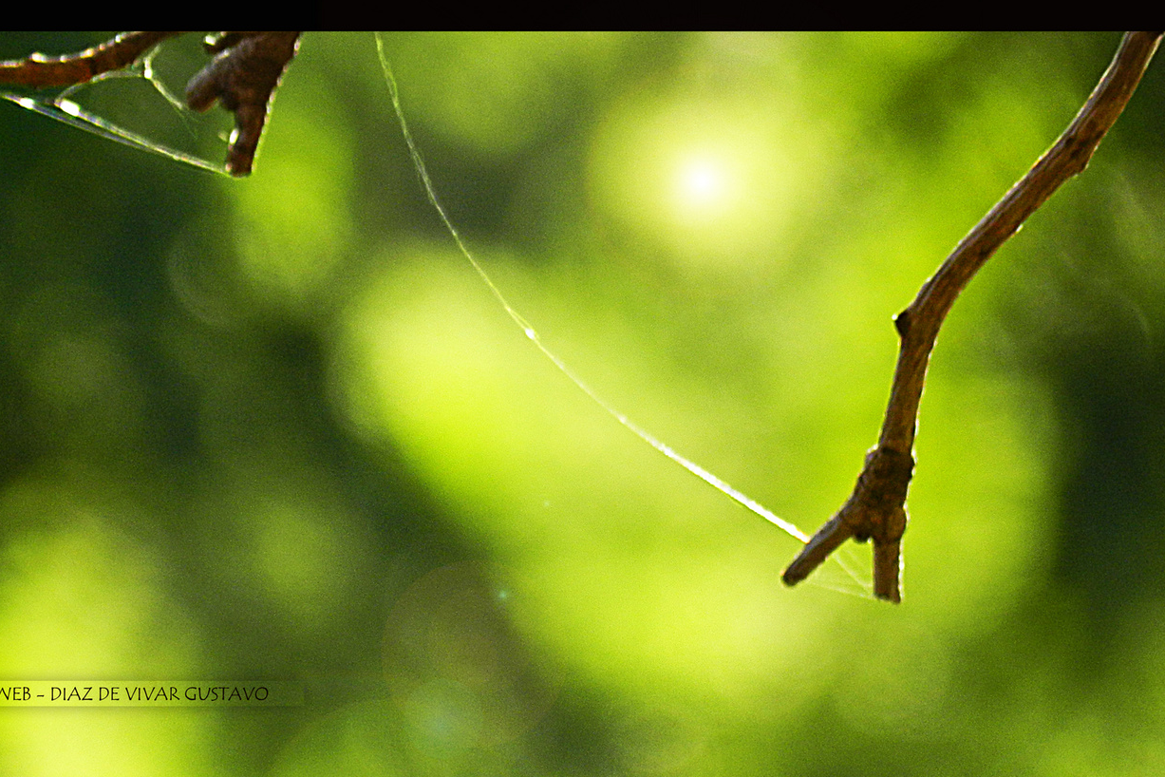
Query: Estimate the camera's range to the spider web at pixel column 825, row 574. Give it in mm. Roughly is fine. Reply in plain English.
Result: Looks like 113 millimeters.
Query: How far is the dark branch silhouette at pixel column 216, row 82 from me, looking through this camera? Give it in mm. Roughly is fine. Reply in plain English.
Result: I'd estimate 85 millimeters.
Query: What is the distance between the camera and the spot at column 802, row 657? Give it in mm. Roughly is fine. Reply in plain English.
Result: The spot at column 802, row 657 sits about 135 millimeters away.
Query: Tell me how far into the scene the spot at column 282, row 480 sits, measured from the camera. Give it in mm. Roughly is fine. Reply in plain English.
Result: Close to 148 millimeters.
Query: From where this photo was taken, how far away is the spot at column 447, row 383? Give it in mm. Roughly is fine. Reply in plain English.
Result: The depth is 153 millimeters.
Query: Guess how far the spot at column 218, row 434 is from the lens. Give it in mm. Roughly is fine. Reply in plain English.
Result: It's 140 millimeters away.
